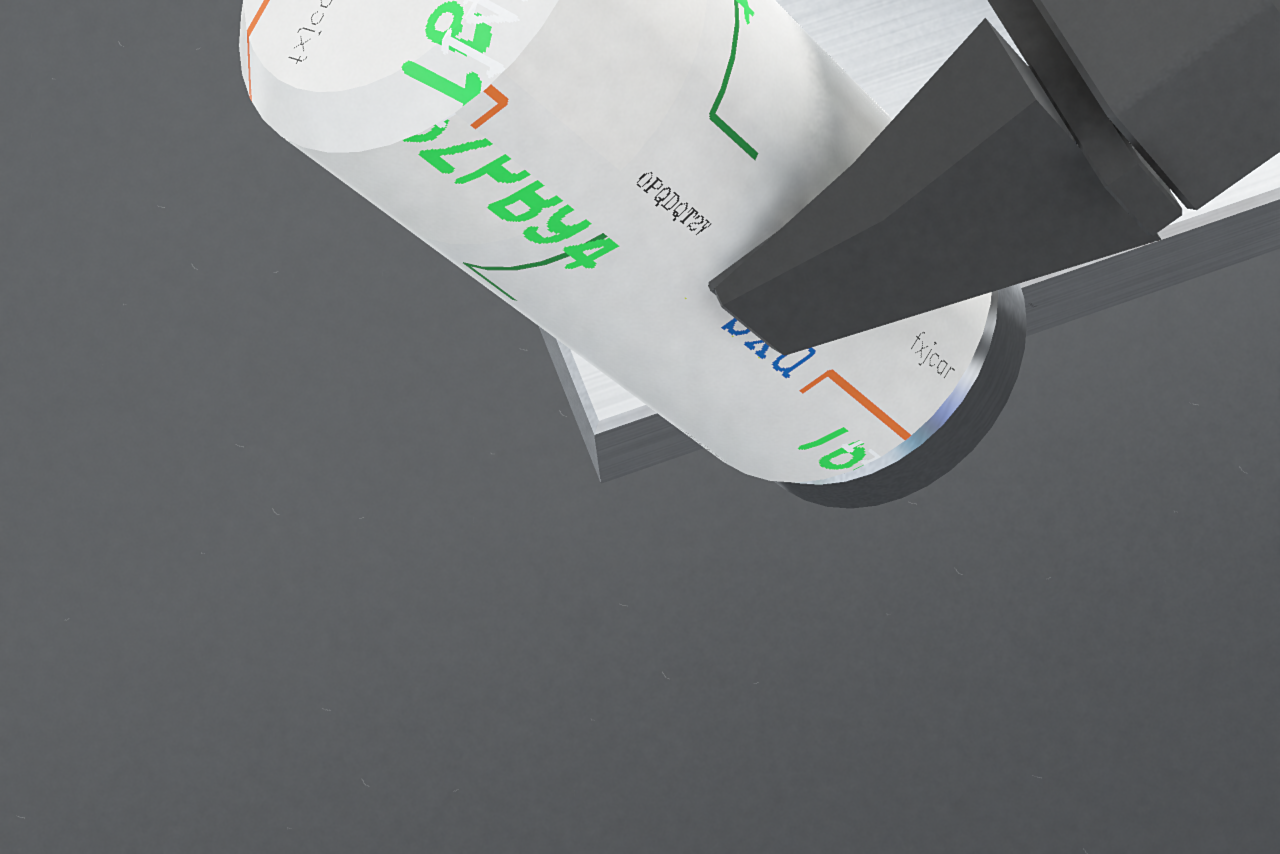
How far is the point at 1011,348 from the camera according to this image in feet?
1.471

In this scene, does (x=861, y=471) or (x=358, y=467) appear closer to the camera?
(x=861, y=471)

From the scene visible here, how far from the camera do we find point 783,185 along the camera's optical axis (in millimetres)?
389

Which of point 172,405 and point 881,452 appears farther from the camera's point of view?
point 172,405

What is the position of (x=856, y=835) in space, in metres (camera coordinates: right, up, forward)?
(0.104, -0.196, 1.276)

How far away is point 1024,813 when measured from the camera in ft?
4.189

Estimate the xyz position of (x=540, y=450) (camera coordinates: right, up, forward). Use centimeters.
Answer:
(-5.2, -1.2, 137.7)

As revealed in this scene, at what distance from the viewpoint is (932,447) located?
1.458ft

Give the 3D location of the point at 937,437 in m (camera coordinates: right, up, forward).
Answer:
(0.050, -0.002, 0.443)

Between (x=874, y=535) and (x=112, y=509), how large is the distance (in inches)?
15.46

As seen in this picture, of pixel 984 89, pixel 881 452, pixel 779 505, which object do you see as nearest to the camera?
pixel 984 89

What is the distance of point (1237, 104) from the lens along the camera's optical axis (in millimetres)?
362

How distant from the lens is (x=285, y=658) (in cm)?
133.1

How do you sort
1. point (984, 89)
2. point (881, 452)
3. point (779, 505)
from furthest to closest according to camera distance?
point (779, 505)
point (881, 452)
point (984, 89)

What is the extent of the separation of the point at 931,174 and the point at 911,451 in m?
0.086

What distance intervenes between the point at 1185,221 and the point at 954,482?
73.7 cm

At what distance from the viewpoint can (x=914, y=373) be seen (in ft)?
1.400

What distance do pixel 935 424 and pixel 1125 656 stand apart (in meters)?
0.897

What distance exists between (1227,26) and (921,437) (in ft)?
0.365

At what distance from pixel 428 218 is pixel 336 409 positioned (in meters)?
1.028

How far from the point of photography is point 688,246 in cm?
38.4

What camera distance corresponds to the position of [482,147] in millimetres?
357
